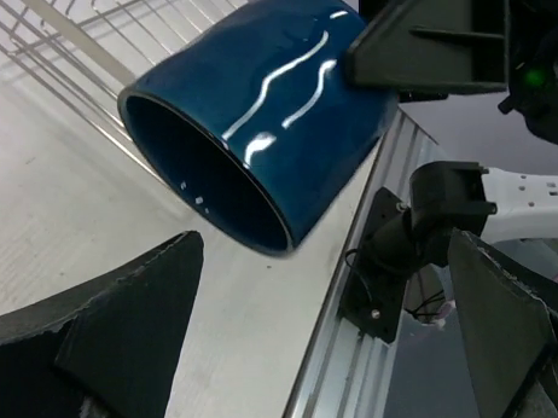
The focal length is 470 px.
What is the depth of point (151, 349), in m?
0.11
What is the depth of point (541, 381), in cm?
8.9
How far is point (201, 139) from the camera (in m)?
0.21
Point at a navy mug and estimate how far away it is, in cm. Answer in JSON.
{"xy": [251, 123], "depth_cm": 15.5}
